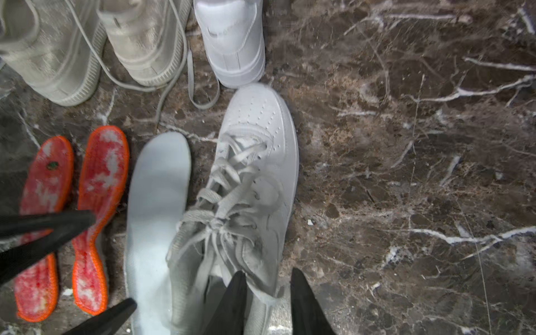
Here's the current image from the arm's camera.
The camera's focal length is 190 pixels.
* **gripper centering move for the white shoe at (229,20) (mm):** left 36 / up 129
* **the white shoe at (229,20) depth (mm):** 179
